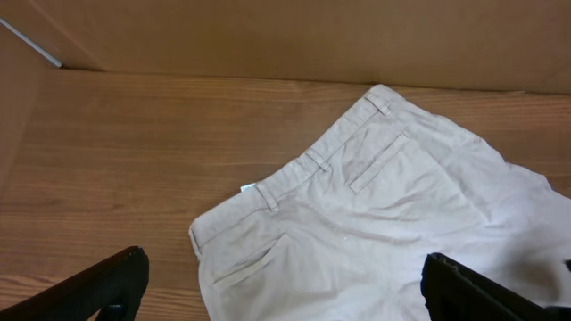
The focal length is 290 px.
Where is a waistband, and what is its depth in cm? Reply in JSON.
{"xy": [259, 199], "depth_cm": 48.3}
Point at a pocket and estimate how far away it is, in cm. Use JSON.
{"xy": [385, 155], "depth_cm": 50.2}
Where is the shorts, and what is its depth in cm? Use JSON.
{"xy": [399, 191], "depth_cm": 48.4}
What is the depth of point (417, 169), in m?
0.493
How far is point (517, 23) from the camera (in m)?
0.386
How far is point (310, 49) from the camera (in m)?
0.461
